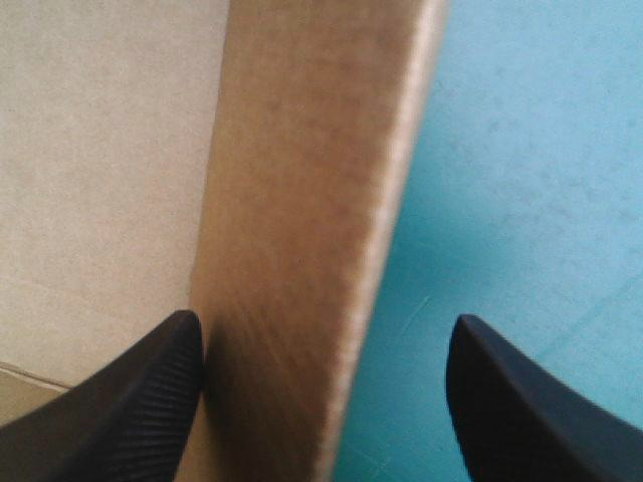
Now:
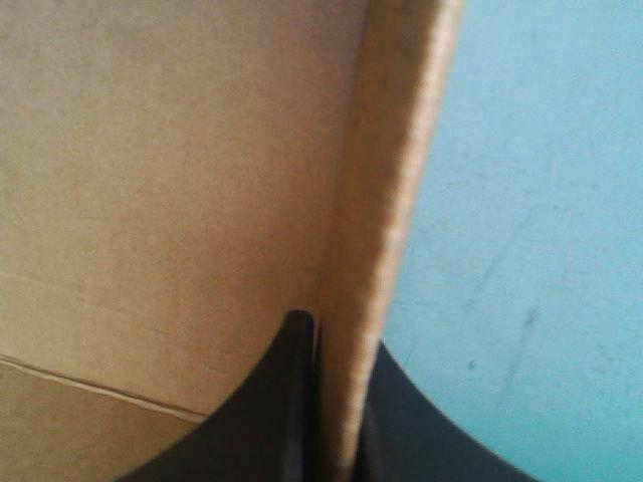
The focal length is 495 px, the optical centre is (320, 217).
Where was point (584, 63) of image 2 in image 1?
out of view
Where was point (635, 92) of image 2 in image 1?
out of view
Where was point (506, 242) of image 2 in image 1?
[553, 310]
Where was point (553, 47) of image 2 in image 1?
out of view
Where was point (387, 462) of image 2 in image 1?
on the gripper
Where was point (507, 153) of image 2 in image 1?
[584, 173]
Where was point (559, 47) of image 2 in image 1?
out of view
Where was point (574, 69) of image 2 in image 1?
out of view
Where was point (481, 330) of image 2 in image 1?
hidden
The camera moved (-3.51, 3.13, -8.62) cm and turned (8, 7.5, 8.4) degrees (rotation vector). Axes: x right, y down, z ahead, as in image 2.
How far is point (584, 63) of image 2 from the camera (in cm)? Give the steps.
In image 1: out of view, so can't triangulate
Depth ≈ 25.4 cm
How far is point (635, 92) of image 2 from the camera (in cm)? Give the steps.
In image 1: out of view, so can't triangulate
Depth ≈ 25.5 cm
